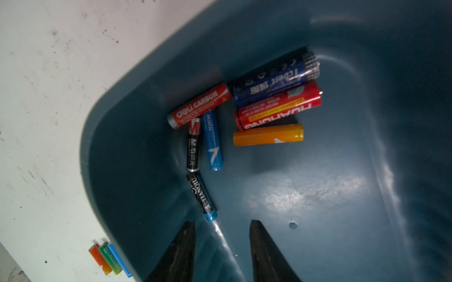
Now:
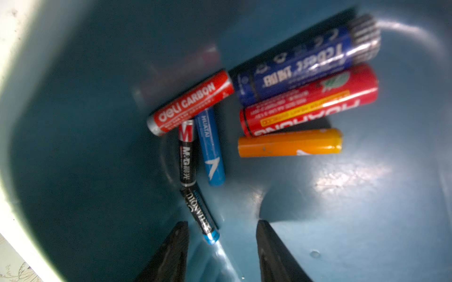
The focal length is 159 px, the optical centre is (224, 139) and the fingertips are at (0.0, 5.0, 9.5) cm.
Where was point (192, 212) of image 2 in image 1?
[195, 194]
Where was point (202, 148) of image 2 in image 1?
[206, 139]
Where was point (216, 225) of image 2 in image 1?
[214, 206]
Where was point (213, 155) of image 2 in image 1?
[214, 145]
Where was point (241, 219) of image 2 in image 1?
[234, 199]
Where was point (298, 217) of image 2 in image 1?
[278, 193]
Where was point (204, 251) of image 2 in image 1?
[204, 230]
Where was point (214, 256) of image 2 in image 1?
[212, 234]
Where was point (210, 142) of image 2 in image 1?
[212, 134]
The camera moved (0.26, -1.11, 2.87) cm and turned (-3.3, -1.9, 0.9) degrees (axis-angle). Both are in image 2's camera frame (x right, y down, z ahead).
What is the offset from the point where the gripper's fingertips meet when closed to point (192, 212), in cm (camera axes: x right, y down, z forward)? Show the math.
In image 1: (195, 194)
Lens distortion: small
With the camera's turn undone = (195, 194) rotated by (3.3, 1.9, -0.9) degrees = (202, 184)
Disparity in y = 184 - 212 = -28 px
Pixels from centre = 184 - 139 = 45 px
Depth = (focal length * move down - pixels from centre * move ahead) / disparity = (159 * (-1.11) - 45 * 2.87) / (-28) = (-176.49 - 129.15) / (-28) = -305.64 / (-28) = 10.9 cm
Right of the camera ≈ -2.2 cm
Down from the camera ≈ 4.7 cm
Offset = (right, down, depth) - fingertips = (-2.2, 4.7, 10.9) - (0.0, 5.0, 9.5) = (-2.2, -0.3, 1.4) cm
Would the fingertips close on that exact spot? maybe
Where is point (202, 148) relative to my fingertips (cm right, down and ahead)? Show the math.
In image 1: (206, 139)
Lens distortion: small, but non-square pixels can throw off triangulation
Depth by eye ≈ 8.6 cm
Right of the camera = (x - centre x) * depth / focal length = (202 - 224) * 8.6 / 159 = -1.2 cm
Down from the camera = (y - centre y) * depth / focal length = (148 - 139) * 8.6 / 159 = 0.5 cm
Offset = (right, down, depth) - fingertips = (-1.2, 0.5, 8.6) - (0.0, 5.0, 9.5) = (-1.2, -4.5, -0.9) cm
Would the fingertips close on that exact spot? no
